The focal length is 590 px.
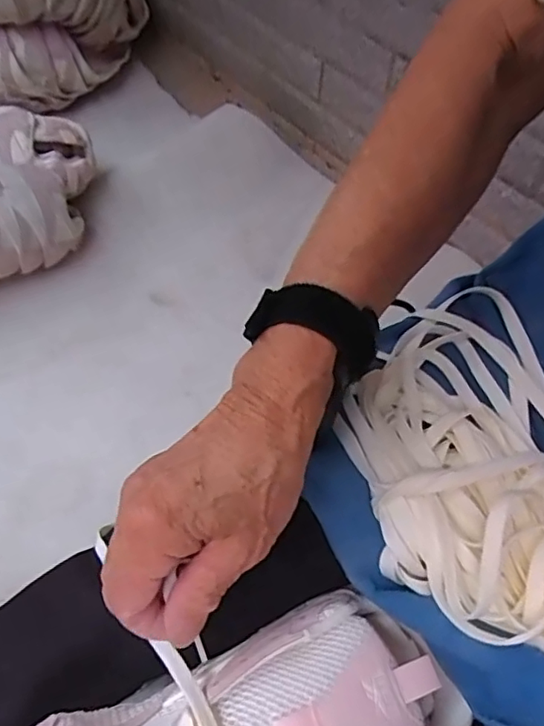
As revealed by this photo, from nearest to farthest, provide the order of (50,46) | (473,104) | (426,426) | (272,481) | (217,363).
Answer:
1. (272,481)
2. (473,104)
3. (426,426)
4. (217,363)
5. (50,46)

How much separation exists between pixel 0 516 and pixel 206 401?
273 mm

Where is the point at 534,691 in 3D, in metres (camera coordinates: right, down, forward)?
(0.125, 0.157, 0.274)

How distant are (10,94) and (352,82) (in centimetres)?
54.9

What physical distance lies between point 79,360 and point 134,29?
70.7 centimetres

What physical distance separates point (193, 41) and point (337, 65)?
347 millimetres

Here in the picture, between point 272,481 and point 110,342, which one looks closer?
point 272,481

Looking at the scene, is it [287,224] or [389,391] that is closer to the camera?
[389,391]

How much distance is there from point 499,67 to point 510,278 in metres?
0.118

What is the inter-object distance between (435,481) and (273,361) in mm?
106

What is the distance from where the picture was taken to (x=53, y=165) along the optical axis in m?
0.823

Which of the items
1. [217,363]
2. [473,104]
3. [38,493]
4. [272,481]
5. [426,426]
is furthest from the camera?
[217,363]

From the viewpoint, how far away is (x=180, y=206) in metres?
0.943

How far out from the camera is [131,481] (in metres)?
0.255

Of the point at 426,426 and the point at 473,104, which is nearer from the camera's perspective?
the point at 473,104

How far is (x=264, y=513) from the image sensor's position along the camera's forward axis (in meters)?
0.243

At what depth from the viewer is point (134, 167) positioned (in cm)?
96.0

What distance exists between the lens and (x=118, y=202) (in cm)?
93.0

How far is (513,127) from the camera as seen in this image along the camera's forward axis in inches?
12.43

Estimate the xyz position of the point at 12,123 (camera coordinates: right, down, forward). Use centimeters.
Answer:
(-35.6, -32.3, 82.9)

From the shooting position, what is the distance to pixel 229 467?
0.788 ft

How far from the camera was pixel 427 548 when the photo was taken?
29.0 cm

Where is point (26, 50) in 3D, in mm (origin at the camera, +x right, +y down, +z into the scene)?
(-388, -488, 966)
